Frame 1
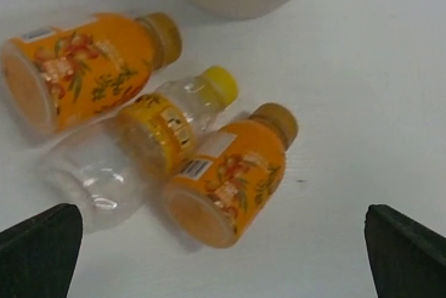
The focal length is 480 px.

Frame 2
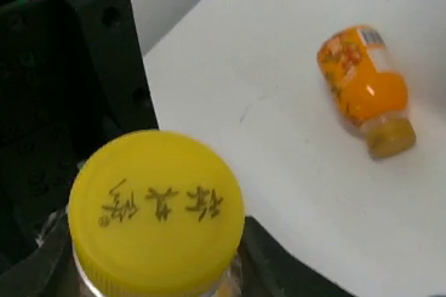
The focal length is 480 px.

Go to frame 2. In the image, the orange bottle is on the right.
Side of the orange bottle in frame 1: left.
